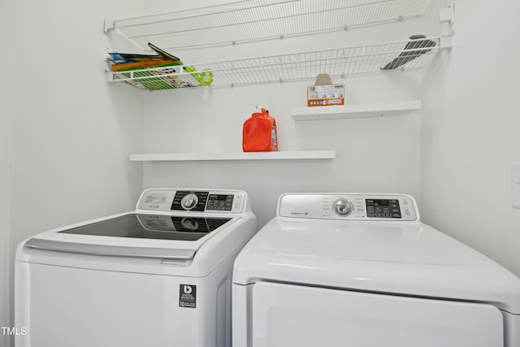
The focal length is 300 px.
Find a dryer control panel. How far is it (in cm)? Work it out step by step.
Location: (348, 206)
Endpoints: (278, 205), (416, 208)
Apparent size = √((416 − 278)² + (208 − 205)²) = 138 px
True size ≈ 57.5 cm
Distance = focal length × true size ÷ apparent size = 300 × 57.5 ÷ 138 = 125.0 cm
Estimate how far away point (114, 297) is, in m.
0.868
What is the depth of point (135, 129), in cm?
169.5
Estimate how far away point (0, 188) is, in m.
1.059
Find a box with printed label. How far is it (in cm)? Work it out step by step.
Location: (325, 95)
Endpoints: (307, 96), (344, 93)
Apparent size = √((344 − 307)² + (96 − 93)²) = 37 px
True size ≈ 17.1 cm
Distance = focal length × true size ÷ apparent size = 300 × 17.1 ÷ 37 = 138.6 cm
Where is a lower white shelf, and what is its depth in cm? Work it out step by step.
Location: (237, 155)
Endpoints: (130, 158), (335, 153)
Apparent size = √((335 − 130)² + (158 − 153)²) = 205 px
True size ≈ 98.4 cm
Distance = focal length × true size ÷ apparent size = 300 × 98.4 ÷ 205 = 144.0 cm
